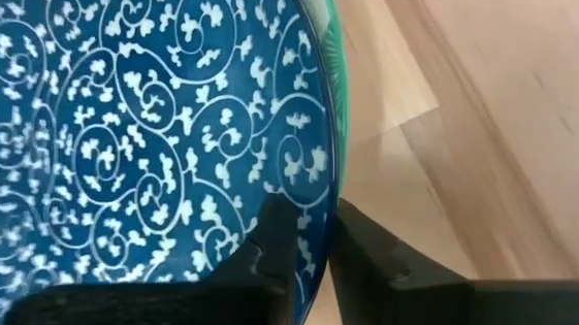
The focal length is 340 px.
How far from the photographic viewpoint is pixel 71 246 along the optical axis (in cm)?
14.9

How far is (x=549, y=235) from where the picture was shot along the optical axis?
0.087m

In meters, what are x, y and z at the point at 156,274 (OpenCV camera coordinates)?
(-0.053, 0.044, 0.133)

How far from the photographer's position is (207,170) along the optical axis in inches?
4.86

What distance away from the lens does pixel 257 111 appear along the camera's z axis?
0.112 metres

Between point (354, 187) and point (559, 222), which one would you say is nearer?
point (559, 222)

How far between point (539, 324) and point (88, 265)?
0.161 meters

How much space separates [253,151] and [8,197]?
128 millimetres

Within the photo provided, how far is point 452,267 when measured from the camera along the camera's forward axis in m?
0.099

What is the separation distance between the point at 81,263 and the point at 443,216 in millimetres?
148

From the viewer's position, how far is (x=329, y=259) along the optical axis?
0.314 feet

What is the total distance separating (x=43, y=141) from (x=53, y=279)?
62 millimetres

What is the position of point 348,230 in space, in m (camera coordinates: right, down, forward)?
(0.014, 0.016, 0.081)

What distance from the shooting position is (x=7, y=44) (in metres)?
0.149

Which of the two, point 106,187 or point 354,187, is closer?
point 354,187

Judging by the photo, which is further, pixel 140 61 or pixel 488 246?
pixel 140 61

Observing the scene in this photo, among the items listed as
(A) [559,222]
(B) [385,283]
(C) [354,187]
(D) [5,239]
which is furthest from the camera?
(D) [5,239]

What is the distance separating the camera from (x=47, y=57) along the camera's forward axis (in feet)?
0.483

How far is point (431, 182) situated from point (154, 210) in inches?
4.08

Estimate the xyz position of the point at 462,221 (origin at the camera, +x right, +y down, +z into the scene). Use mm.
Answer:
(50, 17, 97)

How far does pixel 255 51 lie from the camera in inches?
4.32

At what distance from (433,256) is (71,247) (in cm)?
14.9

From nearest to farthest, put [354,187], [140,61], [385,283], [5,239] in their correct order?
1. [385,283]
2. [354,187]
3. [140,61]
4. [5,239]
